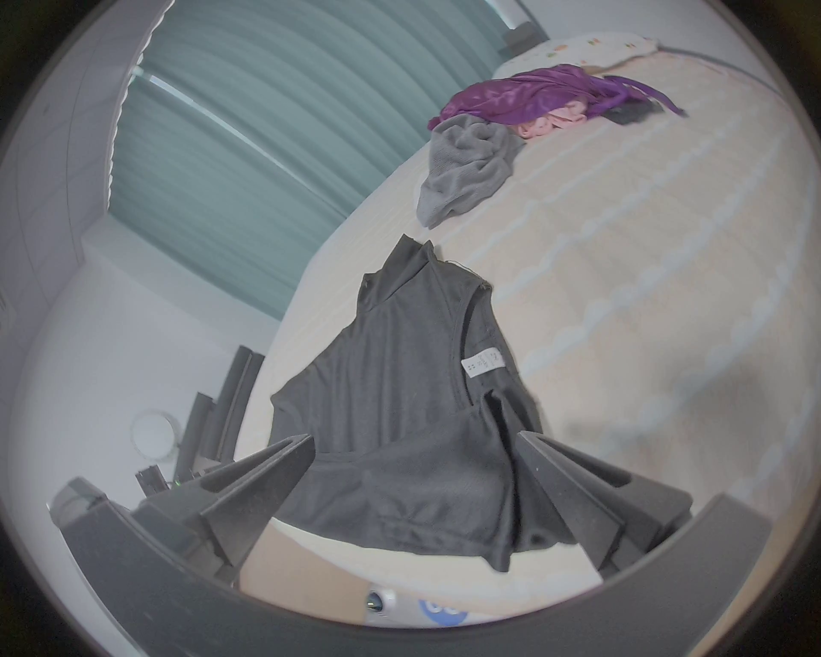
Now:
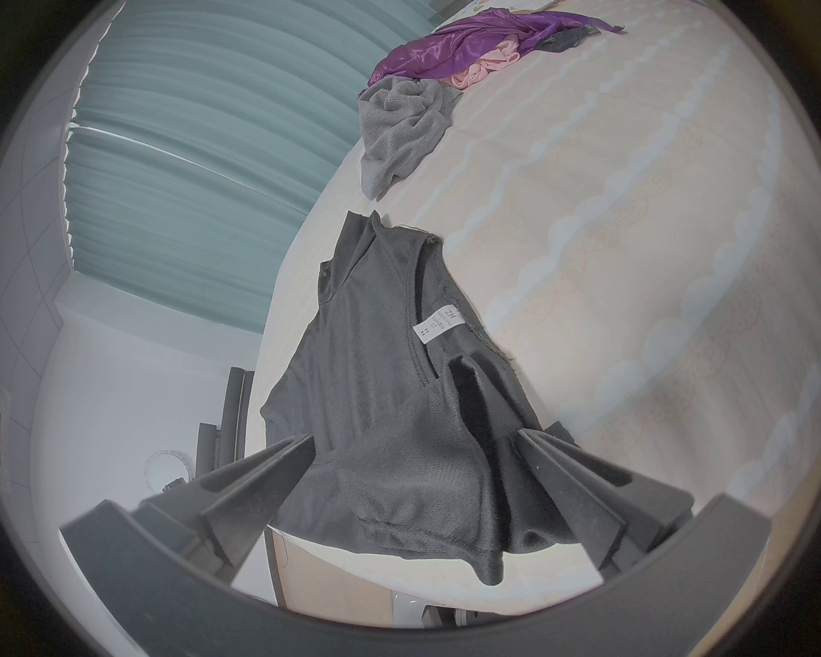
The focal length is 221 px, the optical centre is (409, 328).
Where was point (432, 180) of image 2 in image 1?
[489, 226]
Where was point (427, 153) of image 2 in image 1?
[486, 197]
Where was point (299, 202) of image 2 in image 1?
[340, 202]
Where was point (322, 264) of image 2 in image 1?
[365, 275]
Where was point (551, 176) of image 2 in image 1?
[596, 257]
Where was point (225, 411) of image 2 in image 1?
[225, 386]
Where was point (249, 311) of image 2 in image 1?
[270, 296]
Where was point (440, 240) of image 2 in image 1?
[490, 287]
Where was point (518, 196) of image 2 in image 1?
[565, 267]
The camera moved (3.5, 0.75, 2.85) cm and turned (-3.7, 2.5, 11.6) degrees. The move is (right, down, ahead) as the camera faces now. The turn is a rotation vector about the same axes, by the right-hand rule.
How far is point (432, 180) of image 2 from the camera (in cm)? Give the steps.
In image 1: (489, 226)
Lens distortion: too large to triangulate
Estimated depth ≈ 23.0 cm
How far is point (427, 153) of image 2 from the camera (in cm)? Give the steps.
In image 1: (486, 197)
Lens distortion: too large to triangulate
Estimated depth ≈ 26.1 cm
